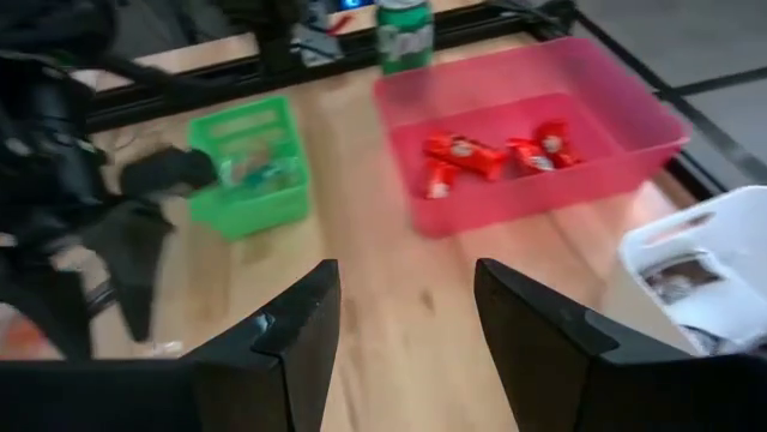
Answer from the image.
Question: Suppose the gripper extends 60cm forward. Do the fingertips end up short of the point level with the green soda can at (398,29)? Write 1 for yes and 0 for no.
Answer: 0

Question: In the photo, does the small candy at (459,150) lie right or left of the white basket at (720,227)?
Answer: left

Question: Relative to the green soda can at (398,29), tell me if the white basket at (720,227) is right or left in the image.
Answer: right

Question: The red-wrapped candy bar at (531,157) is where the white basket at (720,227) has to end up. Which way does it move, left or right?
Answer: left

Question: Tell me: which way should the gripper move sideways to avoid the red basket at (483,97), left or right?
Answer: left

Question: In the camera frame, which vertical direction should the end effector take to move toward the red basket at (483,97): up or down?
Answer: up

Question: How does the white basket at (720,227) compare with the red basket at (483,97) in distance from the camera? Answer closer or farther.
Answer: closer

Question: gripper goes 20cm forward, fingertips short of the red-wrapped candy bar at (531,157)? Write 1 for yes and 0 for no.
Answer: 1

